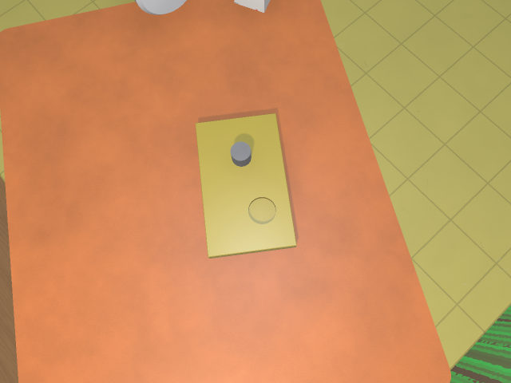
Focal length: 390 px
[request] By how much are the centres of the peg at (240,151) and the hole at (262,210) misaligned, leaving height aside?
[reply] 5 cm
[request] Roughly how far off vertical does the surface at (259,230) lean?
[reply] 90 deg
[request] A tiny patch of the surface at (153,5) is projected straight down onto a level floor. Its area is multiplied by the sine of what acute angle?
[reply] 0 deg
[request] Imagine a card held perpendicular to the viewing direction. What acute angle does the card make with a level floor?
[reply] 16 deg
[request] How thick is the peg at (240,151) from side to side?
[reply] 2 cm
